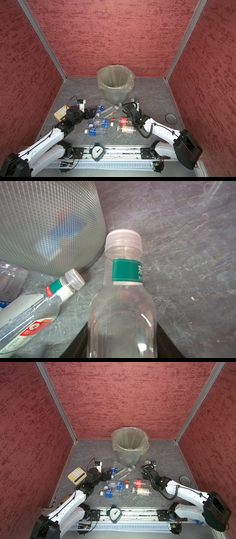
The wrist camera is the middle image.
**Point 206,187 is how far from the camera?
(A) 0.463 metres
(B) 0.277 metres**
B

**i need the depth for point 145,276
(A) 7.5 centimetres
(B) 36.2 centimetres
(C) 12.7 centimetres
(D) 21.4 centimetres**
D

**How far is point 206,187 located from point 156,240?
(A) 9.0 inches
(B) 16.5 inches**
A

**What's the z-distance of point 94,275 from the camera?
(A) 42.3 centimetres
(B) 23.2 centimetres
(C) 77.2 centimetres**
B

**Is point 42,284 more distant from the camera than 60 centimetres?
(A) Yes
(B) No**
B

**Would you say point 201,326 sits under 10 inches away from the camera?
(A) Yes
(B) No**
A

